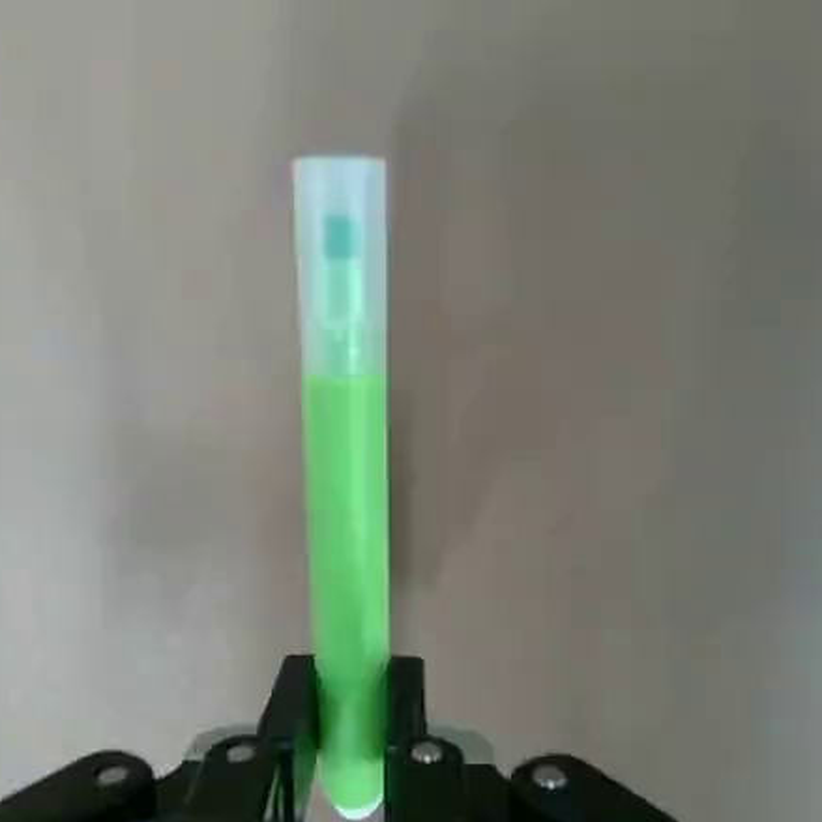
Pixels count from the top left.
[request] how long the bright green pen at (343, 487) in real life
(Unit: cm)
[reply] 12.3cm.
[request] Am I right that the bright green pen at (343, 487) is wider than 2.8cm? True or false?
[reply] False.
[request] Tell me the distance from the camera to the bright green pen at (343, 487). (Unit: cm)
[reply] 12.7cm.
